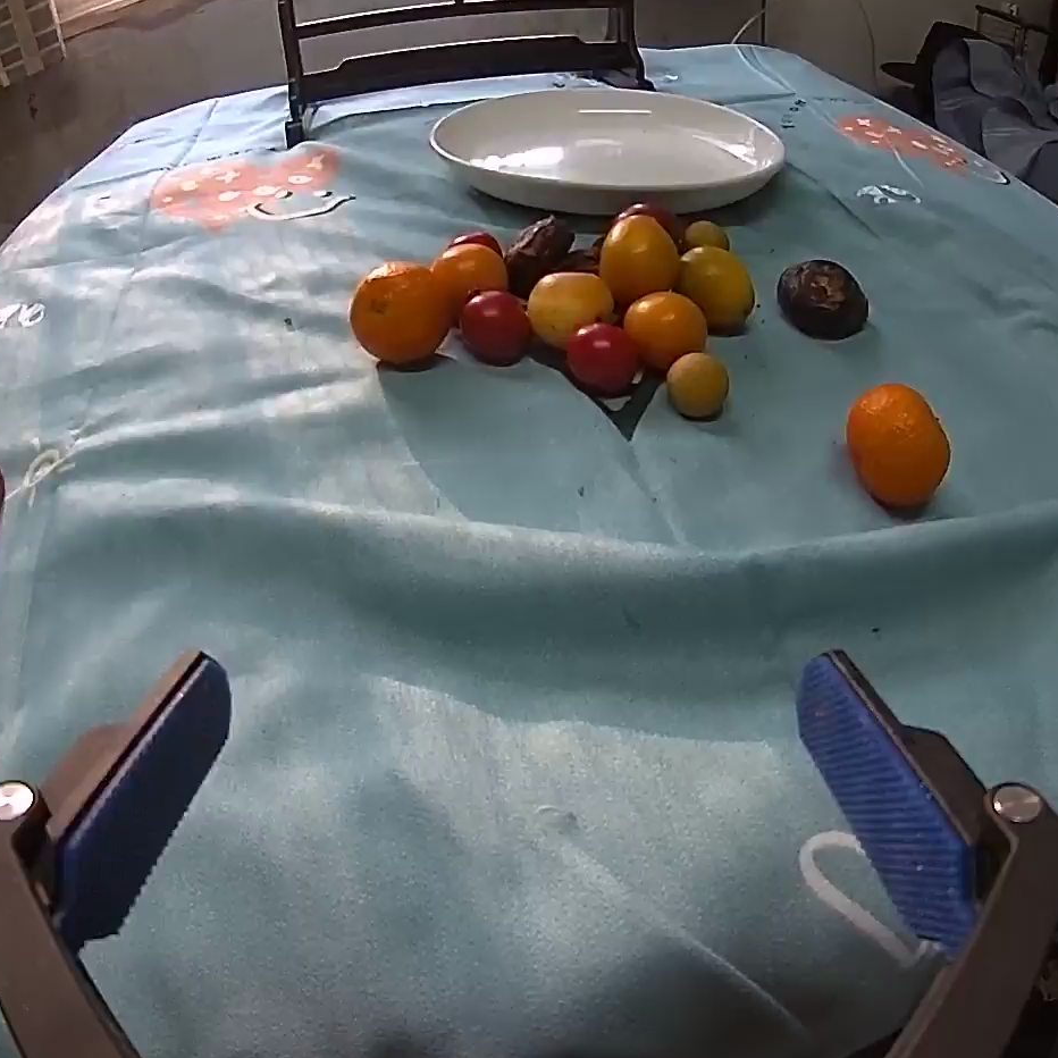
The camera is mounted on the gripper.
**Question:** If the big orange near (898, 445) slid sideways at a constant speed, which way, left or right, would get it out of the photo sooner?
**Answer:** Right.

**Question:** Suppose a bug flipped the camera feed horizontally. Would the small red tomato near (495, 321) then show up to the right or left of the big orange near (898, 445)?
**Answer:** Right.

